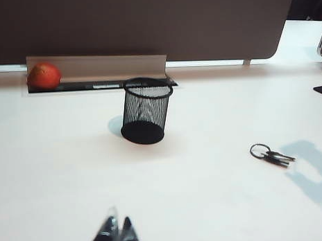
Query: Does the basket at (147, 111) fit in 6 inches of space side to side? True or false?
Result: true
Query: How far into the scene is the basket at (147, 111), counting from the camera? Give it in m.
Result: 0.547 meters
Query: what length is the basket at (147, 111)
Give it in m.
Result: 0.124 meters
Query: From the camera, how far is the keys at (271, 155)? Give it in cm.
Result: 57.2 centimeters
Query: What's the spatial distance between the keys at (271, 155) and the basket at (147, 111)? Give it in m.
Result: 0.239 meters
